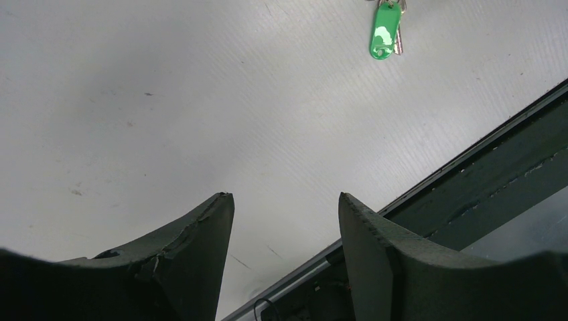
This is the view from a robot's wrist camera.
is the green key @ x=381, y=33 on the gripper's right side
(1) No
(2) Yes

2

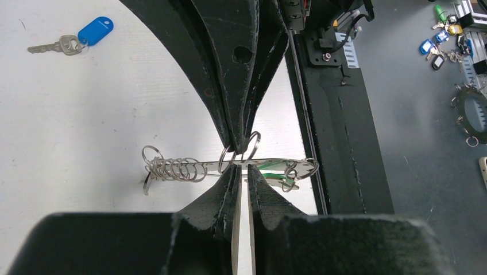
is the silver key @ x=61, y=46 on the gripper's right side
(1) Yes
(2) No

2

